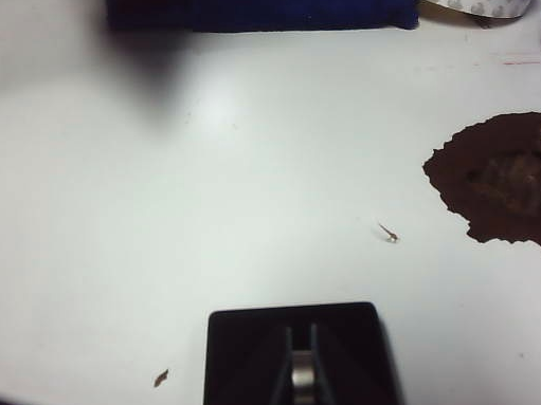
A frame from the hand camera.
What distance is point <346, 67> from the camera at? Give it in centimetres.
23.1cm
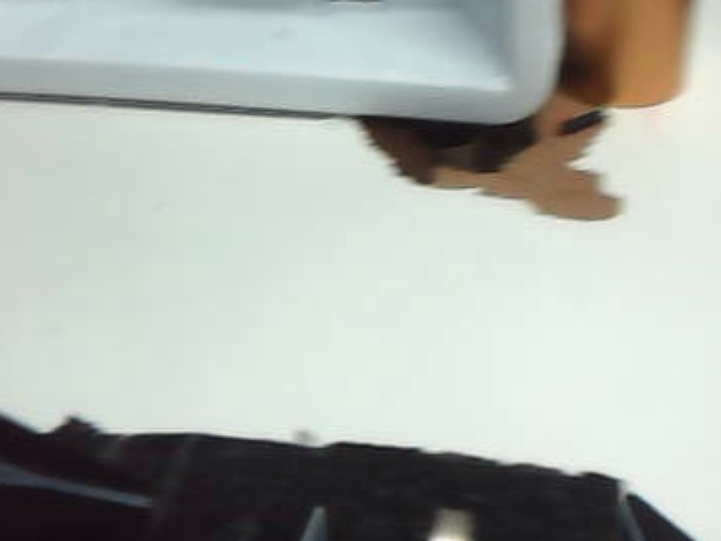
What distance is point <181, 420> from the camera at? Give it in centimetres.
21.6cm
